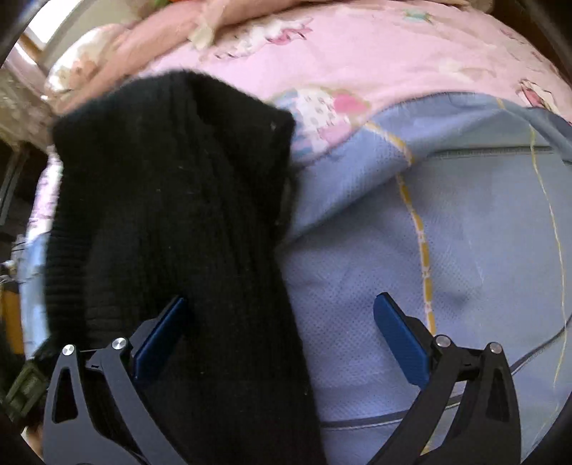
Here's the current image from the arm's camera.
Distance of pixel (x=177, y=66) from the lens? (in cm) A rough figure will do. Format: JSON -> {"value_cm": 27}
depth of pixel (x=330, y=402)
(in cm) A rough figure will do. Format: JSON -> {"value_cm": 10}
Which is closer to where the photo was taken from, pixel (x=248, y=66) or pixel (x=195, y=180)? Format: JSON -> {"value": "pixel (x=195, y=180)"}
So is pixel (x=151, y=138) further from the camera than 7 cm, would you say? Format: JSON -> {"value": true}
How far is pixel (x=181, y=192) from me, looking through this camera? (in cm) A rough figure will do. Format: JSON -> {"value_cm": 10}
